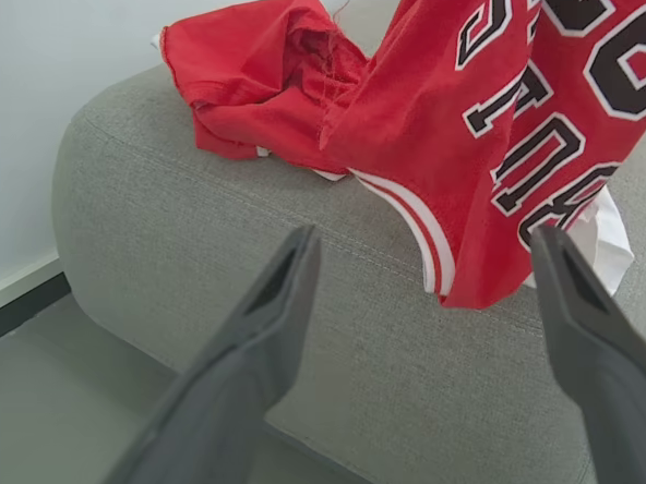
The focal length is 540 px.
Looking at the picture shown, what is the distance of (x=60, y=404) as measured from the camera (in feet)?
2.042

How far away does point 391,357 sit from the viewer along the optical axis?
0.388 metres

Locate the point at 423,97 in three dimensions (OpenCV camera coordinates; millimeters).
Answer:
(48, -68, 242)

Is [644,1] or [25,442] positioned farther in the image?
[25,442]

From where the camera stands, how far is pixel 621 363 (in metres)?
0.073

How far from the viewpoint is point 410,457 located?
421 mm

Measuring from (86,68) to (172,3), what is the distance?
0.140 metres

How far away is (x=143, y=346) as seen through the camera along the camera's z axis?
545 millimetres

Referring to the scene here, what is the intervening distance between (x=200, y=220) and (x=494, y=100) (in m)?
0.275

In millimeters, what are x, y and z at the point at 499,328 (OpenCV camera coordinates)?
(123, 61, 353)

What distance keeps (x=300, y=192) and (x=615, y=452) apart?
1.176 feet

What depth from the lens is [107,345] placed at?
685 mm

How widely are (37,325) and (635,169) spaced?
2.311ft

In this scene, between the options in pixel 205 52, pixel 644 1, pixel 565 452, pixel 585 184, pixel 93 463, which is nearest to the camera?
pixel 644 1

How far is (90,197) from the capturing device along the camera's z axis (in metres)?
0.487

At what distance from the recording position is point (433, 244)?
279mm

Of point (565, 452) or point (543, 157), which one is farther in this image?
point (565, 452)

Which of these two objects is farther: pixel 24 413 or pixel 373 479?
pixel 24 413

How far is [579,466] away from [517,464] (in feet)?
0.159

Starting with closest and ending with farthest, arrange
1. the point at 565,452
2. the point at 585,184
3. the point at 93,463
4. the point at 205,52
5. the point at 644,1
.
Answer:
the point at 644,1, the point at 585,184, the point at 565,452, the point at 205,52, the point at 93,463

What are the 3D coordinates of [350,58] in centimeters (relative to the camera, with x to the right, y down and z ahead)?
(2.3, -14.7, 41.9)

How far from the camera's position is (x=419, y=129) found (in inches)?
9.88

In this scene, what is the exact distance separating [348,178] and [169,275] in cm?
17.2
